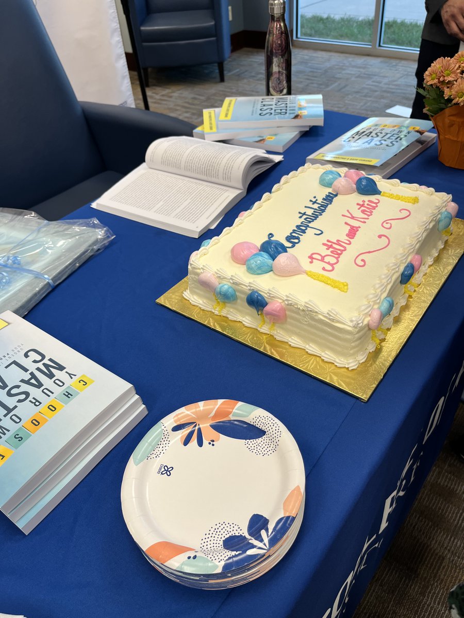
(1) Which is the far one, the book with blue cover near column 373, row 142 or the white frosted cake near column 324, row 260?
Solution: The book with blue cover.
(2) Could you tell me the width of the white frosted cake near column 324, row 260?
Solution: 10.7 in.
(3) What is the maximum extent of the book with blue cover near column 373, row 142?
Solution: 9.1 in.
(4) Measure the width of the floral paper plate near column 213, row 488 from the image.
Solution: 7.9 in.
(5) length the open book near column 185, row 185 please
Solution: 13.3 in.
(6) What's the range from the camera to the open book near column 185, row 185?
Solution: 44.0 in.
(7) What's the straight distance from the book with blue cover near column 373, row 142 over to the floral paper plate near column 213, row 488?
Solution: 29.4 in.
